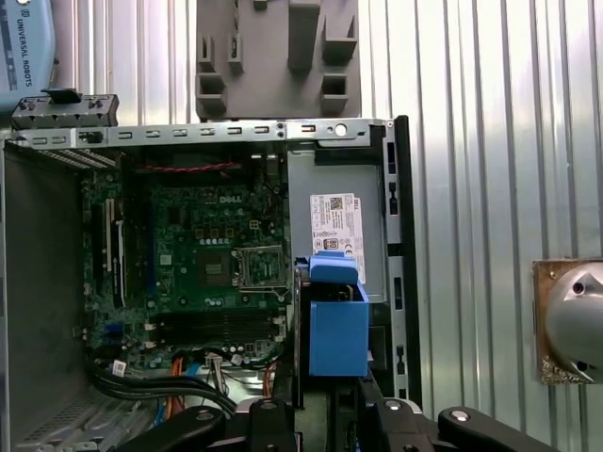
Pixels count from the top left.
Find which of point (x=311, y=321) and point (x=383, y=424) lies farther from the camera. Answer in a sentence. My answer is point (x=311, y=321).
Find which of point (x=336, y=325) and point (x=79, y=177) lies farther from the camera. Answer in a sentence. My answer is point (x=79, y=177).
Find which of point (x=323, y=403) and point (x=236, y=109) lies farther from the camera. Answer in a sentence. My answer is point (x=236, y=109).
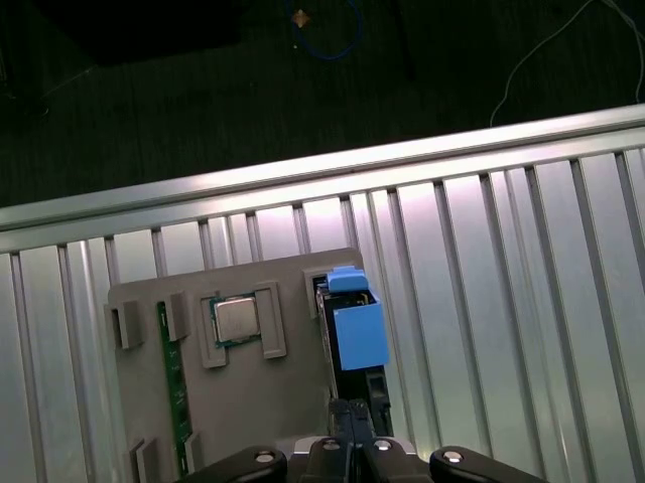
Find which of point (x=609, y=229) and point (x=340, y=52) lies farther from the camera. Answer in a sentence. My answer is point (x=340, y=52).
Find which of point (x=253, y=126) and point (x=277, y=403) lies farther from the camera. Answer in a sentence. My answer is point (x=253, y=126).
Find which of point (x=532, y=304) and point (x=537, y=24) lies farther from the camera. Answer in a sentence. My answer is point (x=537, y=24).
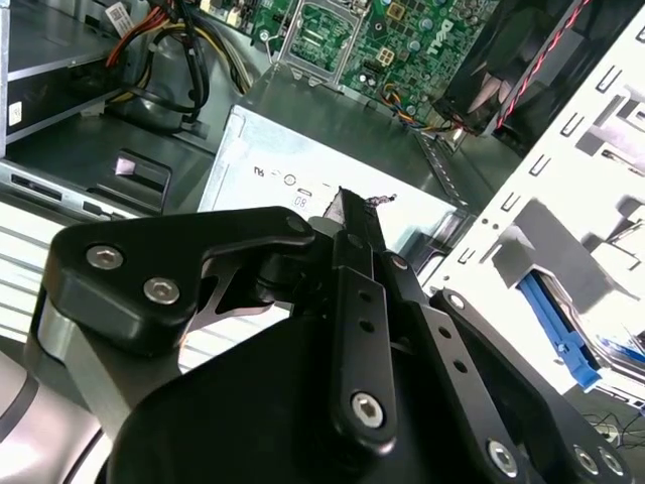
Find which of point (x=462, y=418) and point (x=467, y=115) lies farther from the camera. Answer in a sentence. My answer is point (x=467, y=115).
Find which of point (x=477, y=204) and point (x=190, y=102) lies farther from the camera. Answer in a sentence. My answer is point (x=190, y=102).
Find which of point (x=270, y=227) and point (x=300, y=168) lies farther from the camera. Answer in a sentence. My answer is point (x=300, y=168).
